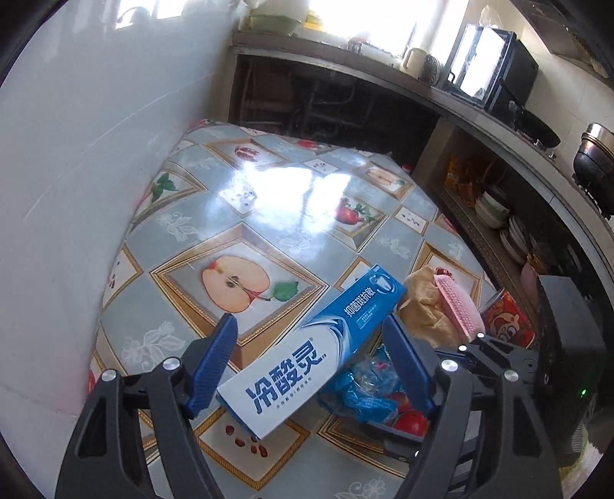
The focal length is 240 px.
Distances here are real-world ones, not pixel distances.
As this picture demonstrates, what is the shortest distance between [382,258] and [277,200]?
0.173 metres

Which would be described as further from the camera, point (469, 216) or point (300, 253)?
point (469, 216)

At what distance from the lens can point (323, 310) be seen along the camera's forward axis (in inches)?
7.63

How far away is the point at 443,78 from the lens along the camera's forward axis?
95.0 cm

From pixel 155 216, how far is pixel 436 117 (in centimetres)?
130.6

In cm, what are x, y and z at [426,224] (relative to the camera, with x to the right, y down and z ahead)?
(22.9, -6.5, 40.9)

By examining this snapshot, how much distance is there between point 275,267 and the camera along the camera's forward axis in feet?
0.834

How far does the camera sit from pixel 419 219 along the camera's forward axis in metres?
0.414

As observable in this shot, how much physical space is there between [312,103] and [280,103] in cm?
23.4

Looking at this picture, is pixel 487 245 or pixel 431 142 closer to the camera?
pixel 487 245

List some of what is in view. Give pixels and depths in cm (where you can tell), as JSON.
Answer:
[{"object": "microwave", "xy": [487, 65]}, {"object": "fruit-pattern tablecloth", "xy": [238, 215], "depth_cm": 29.1}, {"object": "counter", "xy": [382, 69], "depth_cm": 76.1}, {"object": "white wall", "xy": [77, 173]}]

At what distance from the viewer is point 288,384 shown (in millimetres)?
146

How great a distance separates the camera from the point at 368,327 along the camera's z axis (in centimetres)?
19.4

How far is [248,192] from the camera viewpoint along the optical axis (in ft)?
1.088

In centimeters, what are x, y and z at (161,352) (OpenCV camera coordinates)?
(-12.0, 7.7, 15.6)

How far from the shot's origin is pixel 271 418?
0.126 meters

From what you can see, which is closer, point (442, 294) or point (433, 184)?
point (442, 294)

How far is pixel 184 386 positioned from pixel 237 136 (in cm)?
51.5
